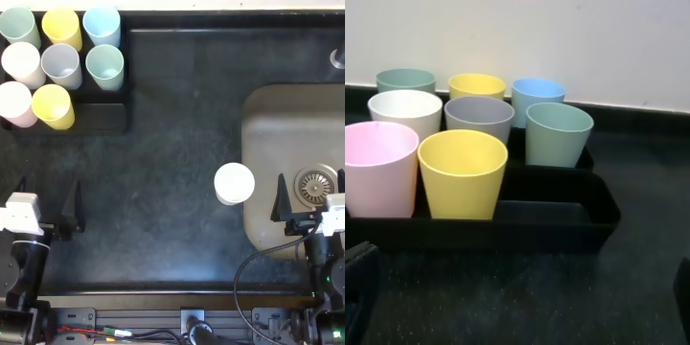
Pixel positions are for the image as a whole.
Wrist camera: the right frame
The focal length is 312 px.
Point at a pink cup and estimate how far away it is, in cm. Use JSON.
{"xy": [373, 168], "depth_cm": 24.1}
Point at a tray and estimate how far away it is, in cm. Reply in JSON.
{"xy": [546, 207], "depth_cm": 36.3}
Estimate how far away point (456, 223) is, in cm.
27.0
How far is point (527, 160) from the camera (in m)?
0.386
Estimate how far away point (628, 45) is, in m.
0.477
